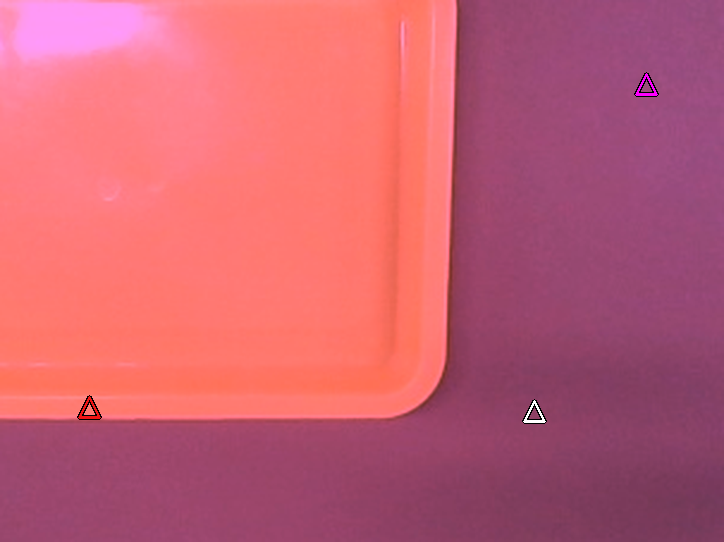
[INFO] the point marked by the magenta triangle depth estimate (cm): 55.4
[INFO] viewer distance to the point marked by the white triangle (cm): 57.2
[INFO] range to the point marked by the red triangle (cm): 52.0
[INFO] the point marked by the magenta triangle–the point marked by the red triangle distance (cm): 37.1
